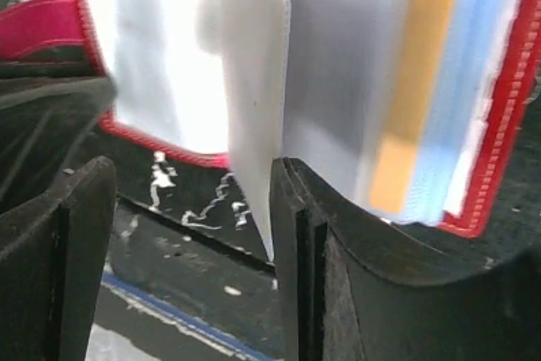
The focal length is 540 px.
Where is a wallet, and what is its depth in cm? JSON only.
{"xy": [357, 42], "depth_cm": 14.7}
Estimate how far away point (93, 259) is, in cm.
11.9
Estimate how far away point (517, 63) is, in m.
0.144
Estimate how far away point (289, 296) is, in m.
0.119
